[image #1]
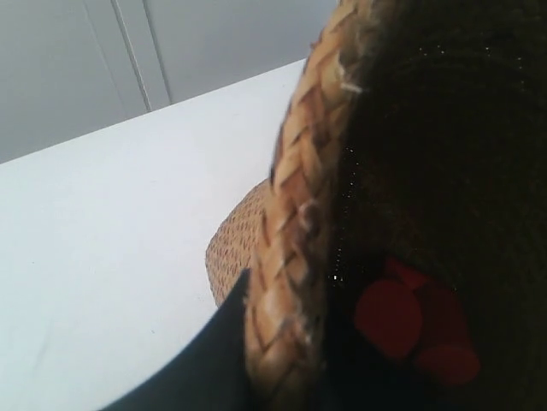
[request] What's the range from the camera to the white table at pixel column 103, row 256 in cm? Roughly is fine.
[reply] Around 51 cm
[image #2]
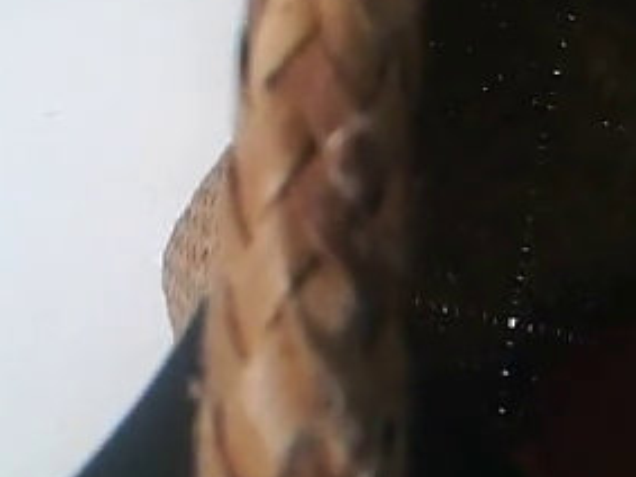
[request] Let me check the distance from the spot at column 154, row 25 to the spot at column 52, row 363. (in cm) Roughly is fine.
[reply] Around 22 cm
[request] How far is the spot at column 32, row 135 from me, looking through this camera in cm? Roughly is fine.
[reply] Around 58 cm
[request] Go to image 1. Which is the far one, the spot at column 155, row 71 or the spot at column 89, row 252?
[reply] The spot at column 155, row 71
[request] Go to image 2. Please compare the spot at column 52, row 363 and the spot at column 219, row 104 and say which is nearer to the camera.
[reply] The spot at column 52, row 363
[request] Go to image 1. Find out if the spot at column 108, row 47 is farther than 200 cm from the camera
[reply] No
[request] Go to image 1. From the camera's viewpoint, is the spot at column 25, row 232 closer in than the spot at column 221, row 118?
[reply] Yes
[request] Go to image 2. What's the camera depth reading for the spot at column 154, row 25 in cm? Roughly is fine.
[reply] Around 63 cm
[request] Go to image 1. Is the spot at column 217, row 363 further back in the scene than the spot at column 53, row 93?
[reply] No
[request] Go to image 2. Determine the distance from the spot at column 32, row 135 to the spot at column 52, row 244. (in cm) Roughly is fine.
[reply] Around 8 cm
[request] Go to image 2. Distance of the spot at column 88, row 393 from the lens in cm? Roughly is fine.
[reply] Around 49 cm
